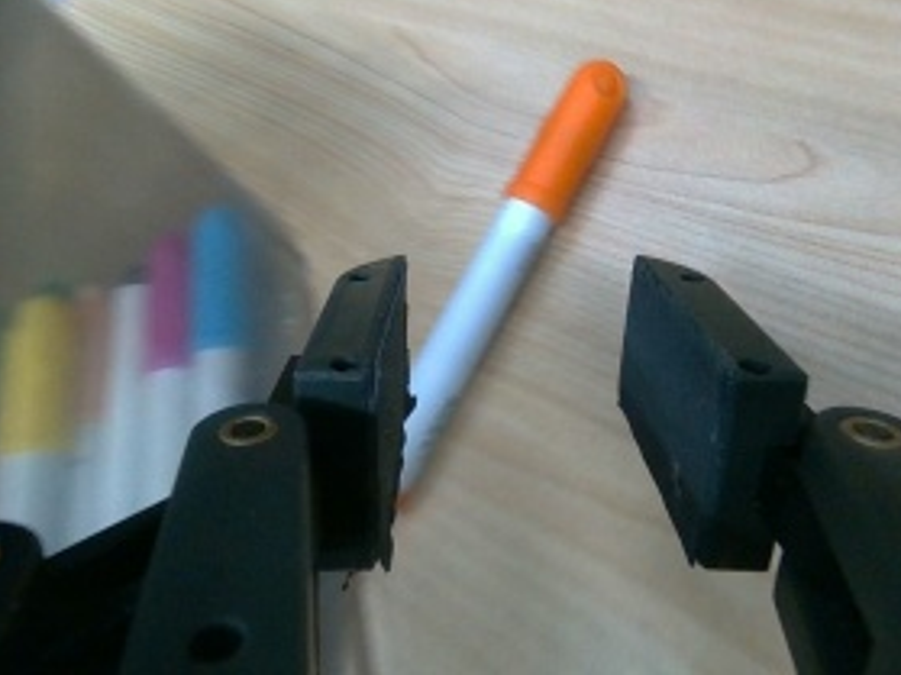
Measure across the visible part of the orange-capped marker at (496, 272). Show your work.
True span: about 1.4 cm
Opposite edges: (472, 259), (520, 286)
Span in pixels = sqrt((520 - 472)^2 + (286 - 259)^2) = 55 px
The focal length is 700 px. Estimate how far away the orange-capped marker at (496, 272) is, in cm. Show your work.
Distance from the camera = focal length * true span / span in pixels = 700 * 1.4 / 55 = 17.8 cm
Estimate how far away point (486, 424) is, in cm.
18.4
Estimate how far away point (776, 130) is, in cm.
18.1
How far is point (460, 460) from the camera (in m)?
0.184
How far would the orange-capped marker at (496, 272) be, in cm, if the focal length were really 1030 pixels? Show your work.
Distance from the camera = focal length * true span / span in pixels = 1030 * 1.4 / 55 = 26.2 cm
